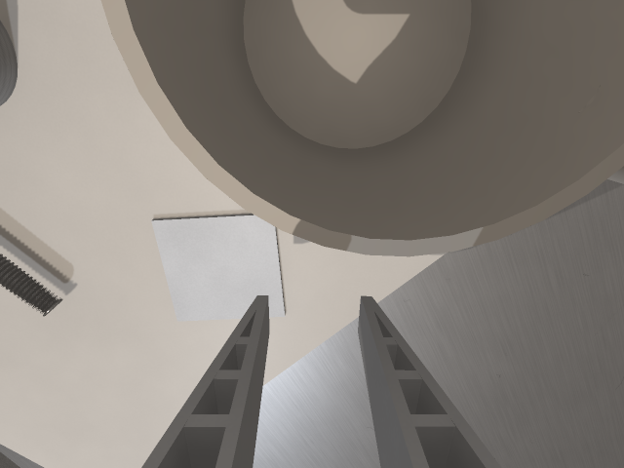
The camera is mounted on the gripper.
Could you work out the distance between the mug at (386,110) and the tile at (219,265), in meters? Round it. Answer: The 3D distance between the mug at (386,110) and the tile at (219,265) comes to 0.10 m.
For this image, determine the depth of the tile at (219,265). Give it in meters. Round it. Answer: The tile at (219,265) sits 0.16 m from the camera.
Tell me how far into the scene the mug at (386,110) sits, measured from the camera. Give it in meters. Round it. Answer: Looking through the camera, the mug at (386,110) is about 0.13 m away.
What distance separates the surface at (210,106) from the camera, in meters? Round it. Answer: The camera sees the surface at (210,106) at a depth of 0.07 m.
Please identify which of the surface at (170,243) and the surface at (309,345) is nearest the camera. Answer: Checking the surface at (170,243) against the surface at (309,345), the one with less depth is the surface at (170,243).
Given the surface at (344,137) and the surface at (566,428), return the one farther from the camera. Answer: Measured from the camera, the farther of the surface at (344,137) and the surface at (566,428) is the surface at (566,428).
The surface at (516,424) nearer to the lens than the surface at (317,16)? Answer yes or no. Answer: no
